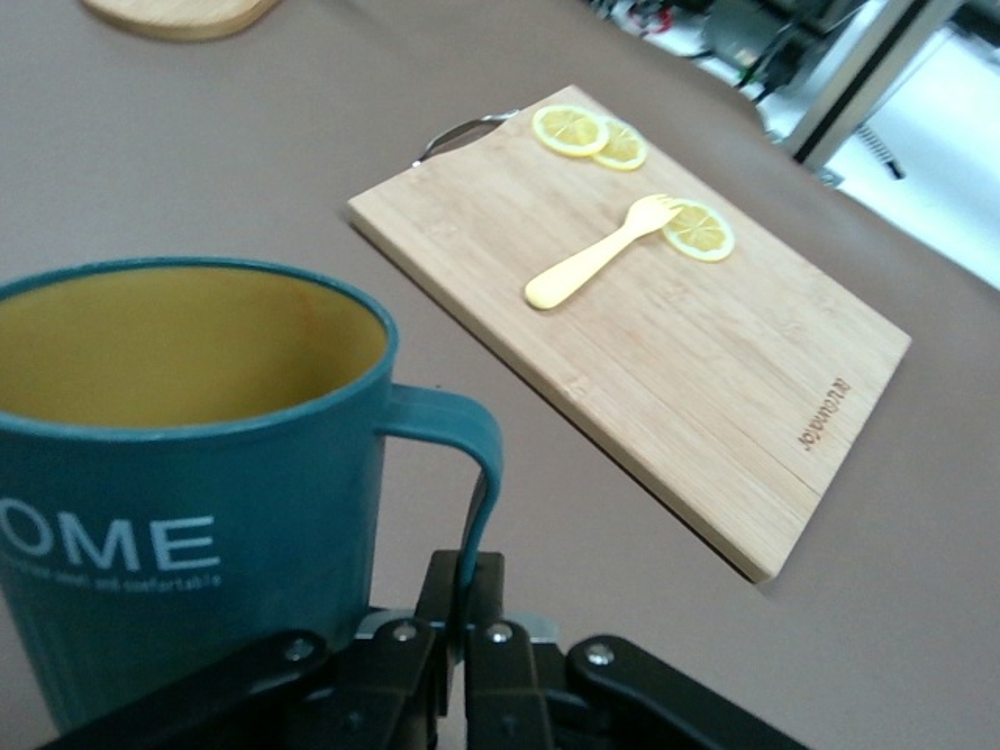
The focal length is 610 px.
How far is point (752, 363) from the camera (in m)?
0.39
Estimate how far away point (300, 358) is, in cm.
14.4
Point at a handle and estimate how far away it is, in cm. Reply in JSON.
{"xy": [553, 285], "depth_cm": 37.2}
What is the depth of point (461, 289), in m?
0.36
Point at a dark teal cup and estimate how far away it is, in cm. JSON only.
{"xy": [199, 407], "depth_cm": 14.8}
